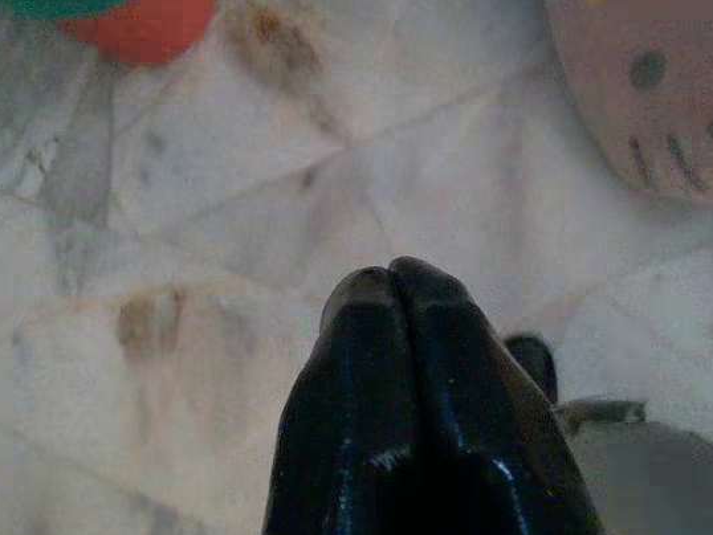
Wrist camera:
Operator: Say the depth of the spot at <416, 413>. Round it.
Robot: 6 cm.
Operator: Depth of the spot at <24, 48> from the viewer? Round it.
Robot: 82 cm.
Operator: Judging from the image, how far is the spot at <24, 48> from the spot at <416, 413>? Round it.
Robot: 98 cm.
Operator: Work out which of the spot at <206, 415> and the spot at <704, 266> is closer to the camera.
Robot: The spot at <704, 266>.
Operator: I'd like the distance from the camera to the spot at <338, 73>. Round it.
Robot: 70 cm.
